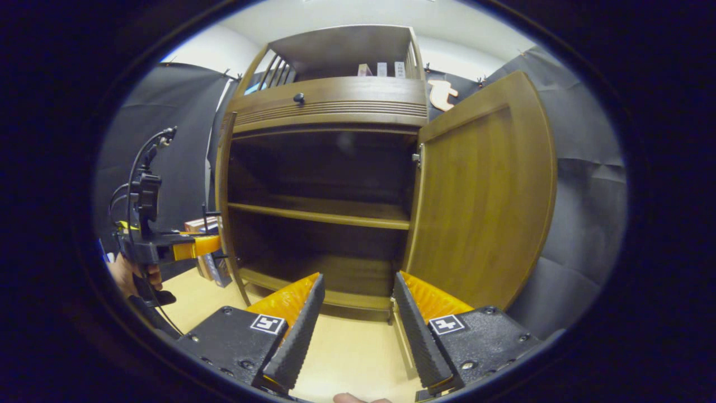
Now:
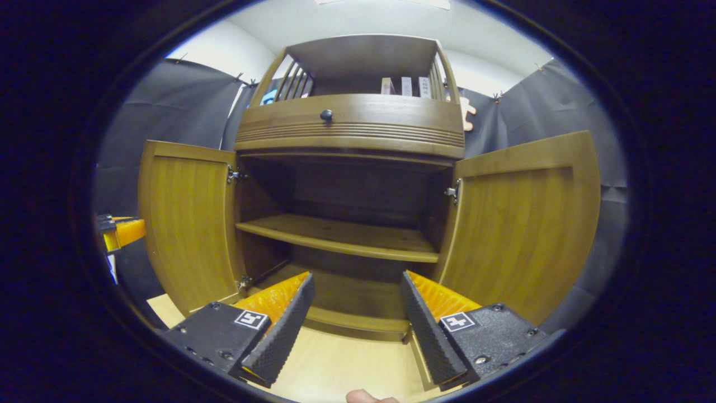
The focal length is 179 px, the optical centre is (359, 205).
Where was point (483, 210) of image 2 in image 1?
[441, 169]
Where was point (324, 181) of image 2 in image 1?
[306, 162]
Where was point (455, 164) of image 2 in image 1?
[418, 131]
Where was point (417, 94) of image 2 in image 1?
[391, 76]
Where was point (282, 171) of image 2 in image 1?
[266, 155]
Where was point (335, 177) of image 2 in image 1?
[317, 158]
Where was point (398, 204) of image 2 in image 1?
[377, 181]
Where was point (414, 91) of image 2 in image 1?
[389, 74]
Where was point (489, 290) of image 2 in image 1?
[452, 250]
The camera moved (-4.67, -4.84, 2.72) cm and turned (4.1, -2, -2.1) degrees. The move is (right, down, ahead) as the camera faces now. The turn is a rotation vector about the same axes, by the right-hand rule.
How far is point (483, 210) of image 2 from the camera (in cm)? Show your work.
In image 1: (441, 169)
Lens distortion: too large to triangulate
Depth by eye ≈ 21.7 cm
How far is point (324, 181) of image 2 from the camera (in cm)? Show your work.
In image 1: (306, 162)
Lens distortion: too large to triangulate
Depth by eye ≈ 66.1 cm
